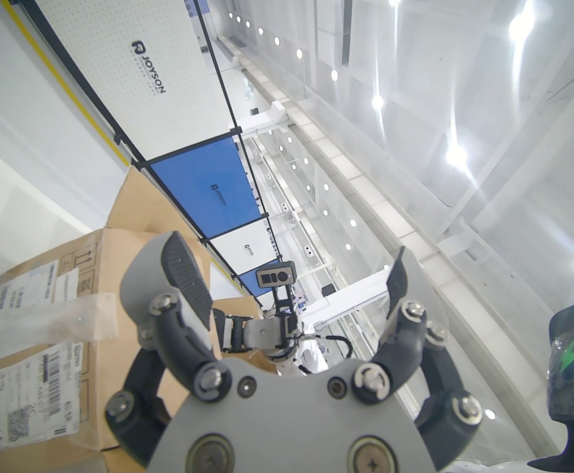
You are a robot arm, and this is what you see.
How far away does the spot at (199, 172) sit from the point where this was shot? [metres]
approximately 2.487 metres
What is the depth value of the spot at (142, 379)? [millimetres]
approximately 69 millimetres
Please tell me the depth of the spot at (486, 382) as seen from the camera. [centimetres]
approximately 428.1 centimetres
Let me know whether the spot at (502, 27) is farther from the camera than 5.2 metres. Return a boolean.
false
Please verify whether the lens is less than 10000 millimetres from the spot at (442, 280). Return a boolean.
true
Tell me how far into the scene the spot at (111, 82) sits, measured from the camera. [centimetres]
approximately 160.5 centimetres
